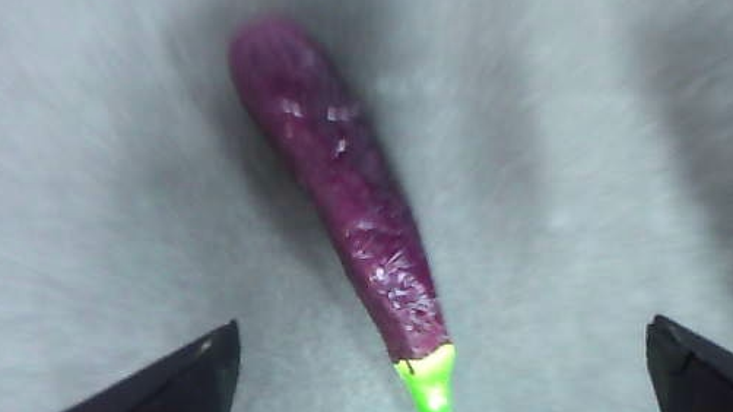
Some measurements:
Relative to the gripper, the eggplant is on the left.
The depth of the eggplant is 24.8 cm.
